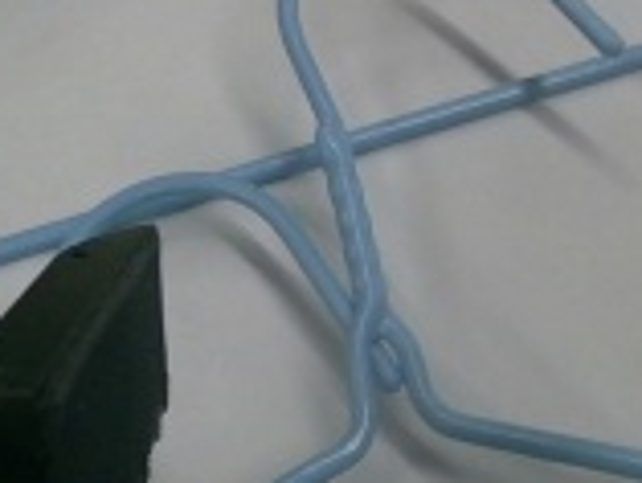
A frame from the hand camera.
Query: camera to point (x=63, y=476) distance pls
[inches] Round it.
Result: 3 in.
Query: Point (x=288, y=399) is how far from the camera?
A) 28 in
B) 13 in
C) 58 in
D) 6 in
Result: D)
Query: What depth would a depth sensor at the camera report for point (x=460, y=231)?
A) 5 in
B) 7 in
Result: B)
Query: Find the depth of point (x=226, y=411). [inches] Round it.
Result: 6 in.
